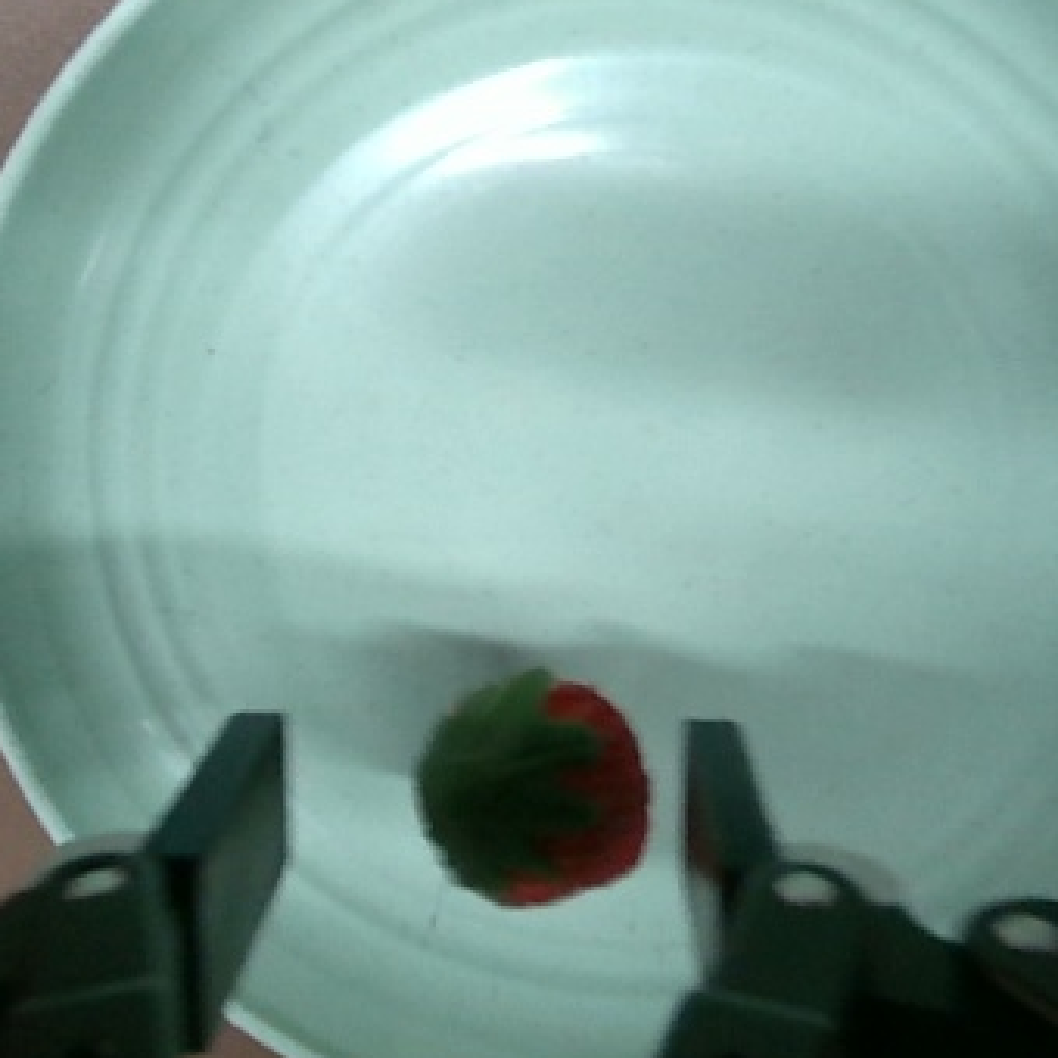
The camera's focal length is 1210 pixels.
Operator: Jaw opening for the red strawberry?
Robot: ~33 mm.
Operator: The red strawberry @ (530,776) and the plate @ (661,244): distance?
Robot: ~80 mm.
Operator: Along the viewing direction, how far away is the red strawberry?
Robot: ~174 mm.
